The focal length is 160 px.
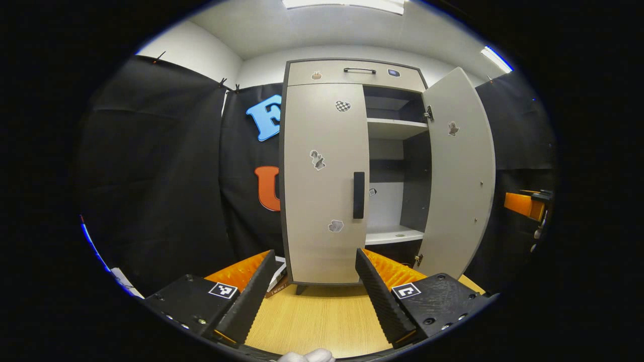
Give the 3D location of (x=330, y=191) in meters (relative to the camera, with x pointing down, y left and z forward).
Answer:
(0.028, -0.029, 0.452)

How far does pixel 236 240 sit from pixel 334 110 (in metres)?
1.062

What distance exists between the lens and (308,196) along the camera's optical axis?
18.05 inches

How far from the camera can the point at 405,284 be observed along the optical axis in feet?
0.219

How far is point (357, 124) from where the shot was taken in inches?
16.98

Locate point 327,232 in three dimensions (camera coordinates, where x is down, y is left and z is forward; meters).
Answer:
(0.168, -0.021, 0.466)

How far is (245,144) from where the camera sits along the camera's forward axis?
2.996 feet

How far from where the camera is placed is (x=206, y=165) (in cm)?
75.4

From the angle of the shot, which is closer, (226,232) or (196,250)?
(196,250)

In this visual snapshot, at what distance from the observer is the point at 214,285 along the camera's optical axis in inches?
2.42

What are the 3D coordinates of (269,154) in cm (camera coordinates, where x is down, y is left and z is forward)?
(-19.6, 30.9, 92.7)

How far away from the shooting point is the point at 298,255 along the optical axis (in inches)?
19.17

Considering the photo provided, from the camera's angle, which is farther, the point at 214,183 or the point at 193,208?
the point at 214,183

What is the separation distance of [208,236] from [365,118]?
1.020 m

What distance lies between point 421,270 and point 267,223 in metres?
0.875

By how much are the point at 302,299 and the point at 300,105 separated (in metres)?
0.836

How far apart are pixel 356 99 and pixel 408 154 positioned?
15.12 inches

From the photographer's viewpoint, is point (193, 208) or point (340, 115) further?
point (193, 208)

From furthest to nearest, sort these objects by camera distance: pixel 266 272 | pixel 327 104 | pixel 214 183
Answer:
pixel 214 183
pixel 327 104
pixel 266 272

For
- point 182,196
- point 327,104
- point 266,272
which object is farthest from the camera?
point 182,196

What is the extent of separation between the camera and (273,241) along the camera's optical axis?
94.7 centimetres

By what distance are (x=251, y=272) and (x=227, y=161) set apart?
0.990m

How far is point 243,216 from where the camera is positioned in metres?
0.917
